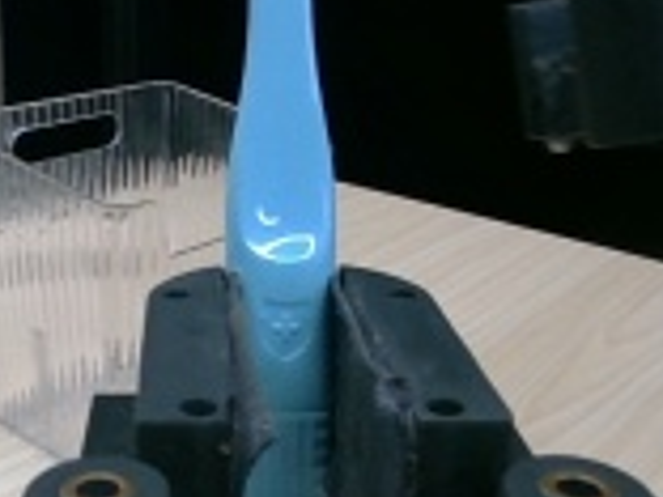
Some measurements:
> Which one's nearer, the point at <176, 197> or the point near <282, 112>? Answer in a sentence.
It looks like the point near <282, 112> is nearer.
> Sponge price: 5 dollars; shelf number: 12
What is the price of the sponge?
5 dollars
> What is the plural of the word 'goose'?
Geese
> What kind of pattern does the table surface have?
Light wood grain
> In the actual world, the point at <10, 214> is how far from the point near <282, 112> in inches? No need to be exact. Tell me briefly.
About 9 inches apart.
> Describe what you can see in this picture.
A smooth blue handle-like object stands upright between dark gripper jaws, with a clear plastic basket on a pale wooden surface behind it to the left.
> Does the point at <320, 397> or the point near <74, 248> sit farther from the camera? Tell me briefly.
Looks like the point near <74, 248>.
